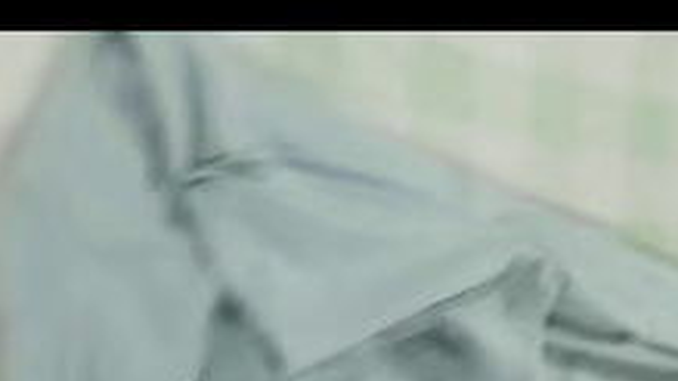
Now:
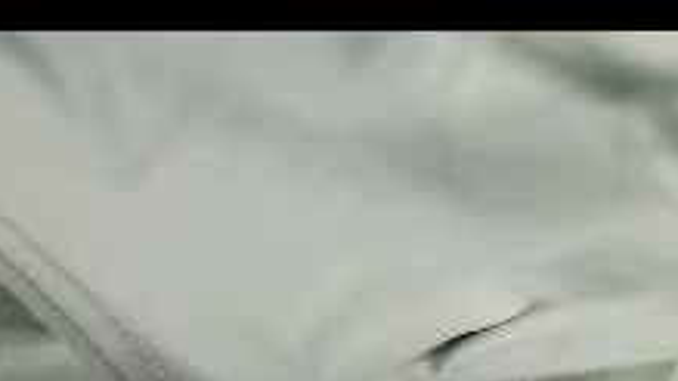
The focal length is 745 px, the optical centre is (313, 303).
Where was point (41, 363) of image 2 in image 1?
out of view
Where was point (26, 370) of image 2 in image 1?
out of view
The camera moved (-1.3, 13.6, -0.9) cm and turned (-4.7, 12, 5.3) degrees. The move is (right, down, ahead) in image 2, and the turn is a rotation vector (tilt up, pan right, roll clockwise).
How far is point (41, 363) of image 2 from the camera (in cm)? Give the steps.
In image 1: out of view, so can't triangulate
Depth ≈ 33.4 cm
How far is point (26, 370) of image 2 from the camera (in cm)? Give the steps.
In image 1: out of view, so can't triangulate
Depth ≈ 33.0 cm
